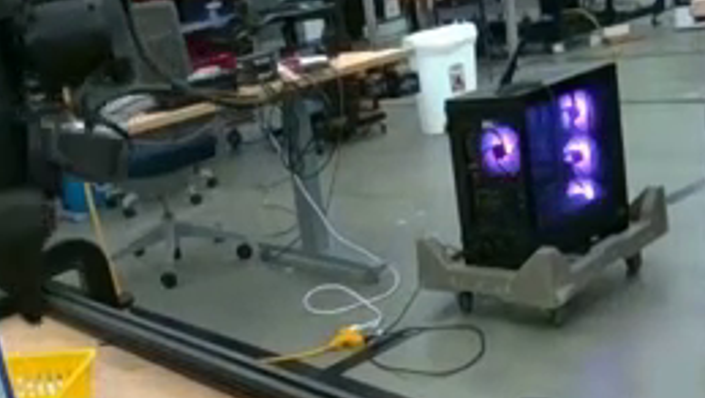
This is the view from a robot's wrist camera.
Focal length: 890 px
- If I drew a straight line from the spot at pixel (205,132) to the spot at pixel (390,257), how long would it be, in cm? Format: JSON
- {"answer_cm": 76}
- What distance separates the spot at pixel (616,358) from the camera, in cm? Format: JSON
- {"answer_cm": 213}
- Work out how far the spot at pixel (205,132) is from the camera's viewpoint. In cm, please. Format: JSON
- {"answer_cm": 265}
